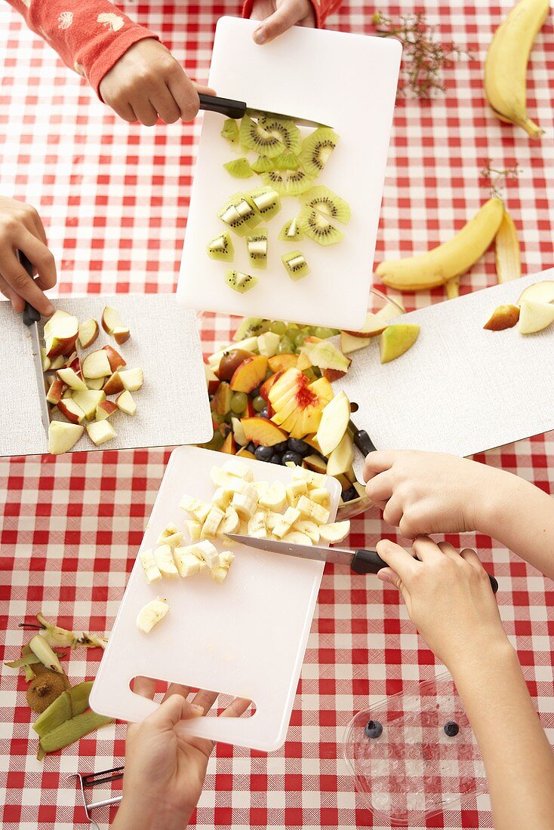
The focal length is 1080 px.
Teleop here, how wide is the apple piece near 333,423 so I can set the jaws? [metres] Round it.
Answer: 0.02 metres
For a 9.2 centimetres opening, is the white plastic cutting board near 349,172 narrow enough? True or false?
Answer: false
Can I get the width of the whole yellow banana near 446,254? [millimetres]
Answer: 34 millimetres
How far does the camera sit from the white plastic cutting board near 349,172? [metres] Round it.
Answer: 0.94 metres
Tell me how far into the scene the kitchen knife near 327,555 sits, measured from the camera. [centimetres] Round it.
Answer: 85 centimetres
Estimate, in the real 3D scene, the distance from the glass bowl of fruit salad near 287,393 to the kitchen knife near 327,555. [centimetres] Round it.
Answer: 14 centimetres
